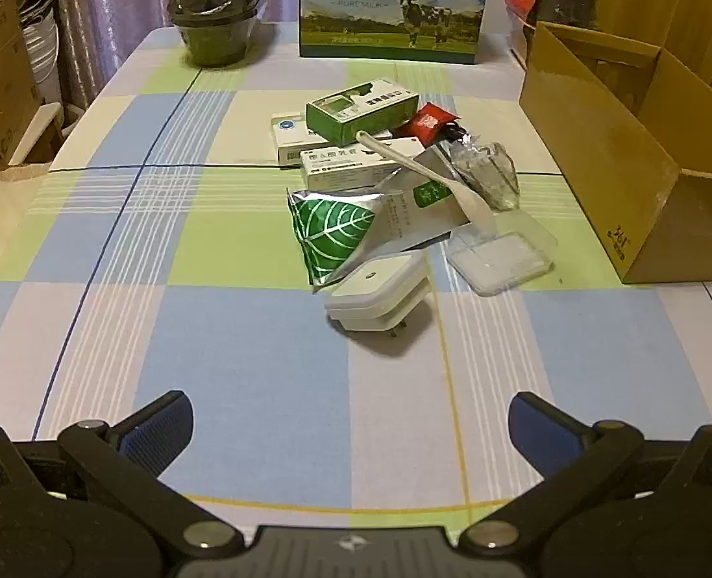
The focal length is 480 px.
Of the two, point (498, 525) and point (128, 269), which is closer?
point (498, 525)

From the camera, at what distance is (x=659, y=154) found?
0.33 metres

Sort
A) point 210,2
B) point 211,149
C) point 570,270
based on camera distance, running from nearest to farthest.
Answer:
point 570,270
point 211,149
point 210,2

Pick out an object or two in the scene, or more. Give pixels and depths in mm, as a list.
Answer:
- white plug (378, 298): 313 mm

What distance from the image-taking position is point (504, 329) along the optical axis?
1.201ft

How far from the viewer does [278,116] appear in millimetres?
511

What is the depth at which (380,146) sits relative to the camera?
0.42 metres

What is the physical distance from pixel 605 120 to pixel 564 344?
22.5 centimetres

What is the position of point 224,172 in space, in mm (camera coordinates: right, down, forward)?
(-136, -120, 482)

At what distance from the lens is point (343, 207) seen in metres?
0.39

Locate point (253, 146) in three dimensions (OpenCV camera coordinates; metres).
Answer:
(-0.114, -0.157, 0.514)

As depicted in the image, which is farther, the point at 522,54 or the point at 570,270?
the point at 522,54

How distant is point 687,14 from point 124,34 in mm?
1731

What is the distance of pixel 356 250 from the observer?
38.7 cm

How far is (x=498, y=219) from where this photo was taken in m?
0.45

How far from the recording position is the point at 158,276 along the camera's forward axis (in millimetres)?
384

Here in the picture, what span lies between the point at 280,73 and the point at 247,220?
1.038ft

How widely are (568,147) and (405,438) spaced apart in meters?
0.38
